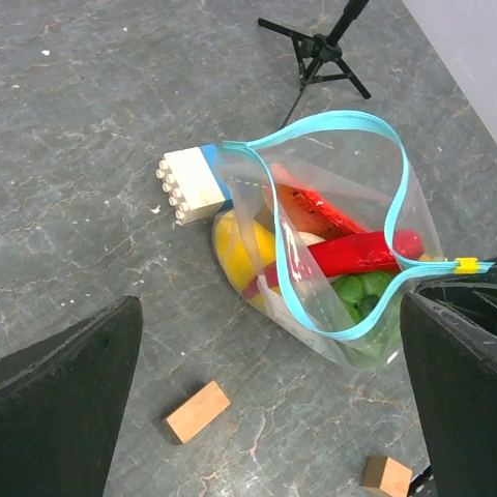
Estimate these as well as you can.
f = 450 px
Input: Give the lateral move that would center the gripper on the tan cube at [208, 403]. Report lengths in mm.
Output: 52 millimetres to the left
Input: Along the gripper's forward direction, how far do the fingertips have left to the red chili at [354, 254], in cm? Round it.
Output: 12 centimetres
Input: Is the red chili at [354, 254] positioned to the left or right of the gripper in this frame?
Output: Right
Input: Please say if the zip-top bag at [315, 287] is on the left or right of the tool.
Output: Right
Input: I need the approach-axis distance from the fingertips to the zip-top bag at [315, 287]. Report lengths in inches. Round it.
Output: 3 inches
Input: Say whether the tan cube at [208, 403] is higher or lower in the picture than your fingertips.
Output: Lower
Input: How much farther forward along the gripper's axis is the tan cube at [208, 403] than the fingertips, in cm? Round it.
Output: 6 centimetres
